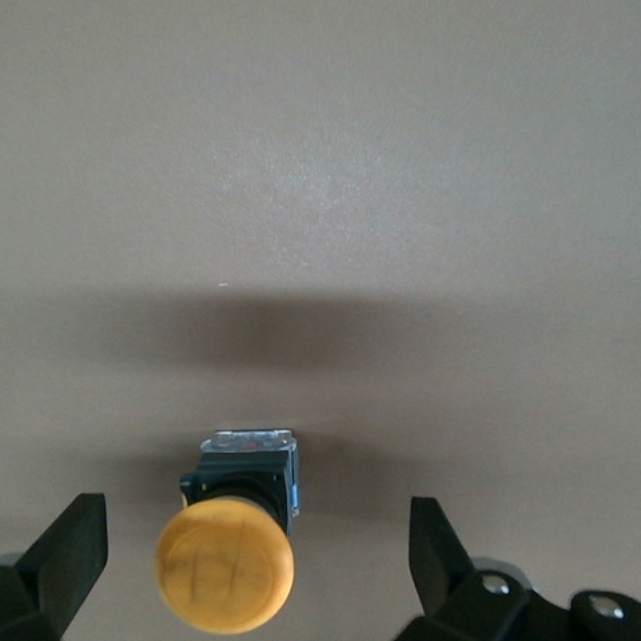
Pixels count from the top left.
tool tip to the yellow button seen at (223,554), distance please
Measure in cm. About 2.8 cm
